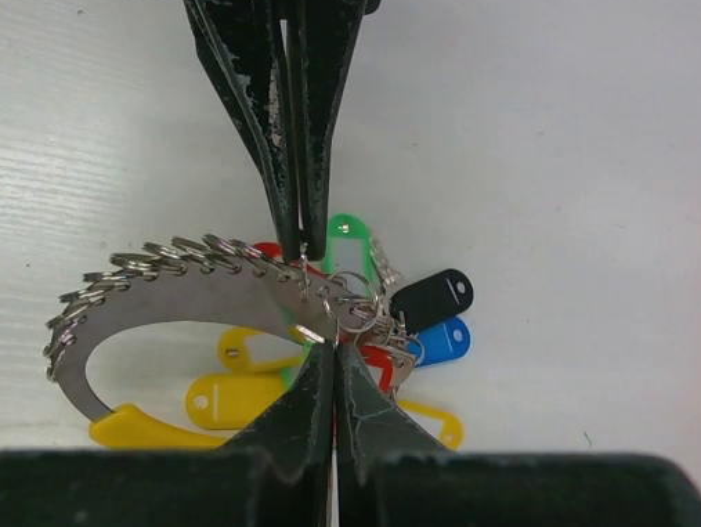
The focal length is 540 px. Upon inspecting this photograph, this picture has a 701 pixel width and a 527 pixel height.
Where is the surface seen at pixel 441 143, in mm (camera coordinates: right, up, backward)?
(46, 61, -278)

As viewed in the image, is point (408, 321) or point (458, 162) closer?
point (408, 321)

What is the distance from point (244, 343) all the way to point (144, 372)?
4.1 centimetres

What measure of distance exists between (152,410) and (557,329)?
203mm

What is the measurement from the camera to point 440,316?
9.93 inches

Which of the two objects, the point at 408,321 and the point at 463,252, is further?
the point at 463,252

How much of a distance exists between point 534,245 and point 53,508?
0.282 metres

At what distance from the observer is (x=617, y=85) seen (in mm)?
329

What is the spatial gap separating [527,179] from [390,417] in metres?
0.232

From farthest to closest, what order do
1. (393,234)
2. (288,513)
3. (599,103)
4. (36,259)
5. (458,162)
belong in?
1. (599,103)
2. (458,162)
3. (393,234)
4. (36,259)
5. (288,513)

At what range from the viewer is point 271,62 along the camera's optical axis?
126 mm

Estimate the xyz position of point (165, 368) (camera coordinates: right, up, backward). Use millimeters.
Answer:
(-74, -42, -212)

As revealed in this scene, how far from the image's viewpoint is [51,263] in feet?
0.672

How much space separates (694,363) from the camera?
31.4 cm

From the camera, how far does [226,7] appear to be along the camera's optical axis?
117mm

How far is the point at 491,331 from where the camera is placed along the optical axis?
10.59 inches

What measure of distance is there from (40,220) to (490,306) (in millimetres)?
204

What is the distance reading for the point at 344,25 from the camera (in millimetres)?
124

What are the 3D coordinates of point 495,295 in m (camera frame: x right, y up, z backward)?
(0.073, -0.016, -0.273)

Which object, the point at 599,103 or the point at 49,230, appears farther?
the point at 599,103

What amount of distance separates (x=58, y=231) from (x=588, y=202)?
26.6cm

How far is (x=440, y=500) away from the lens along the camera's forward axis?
3.1cm

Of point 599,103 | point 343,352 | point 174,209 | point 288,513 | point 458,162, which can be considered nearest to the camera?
point 288,513
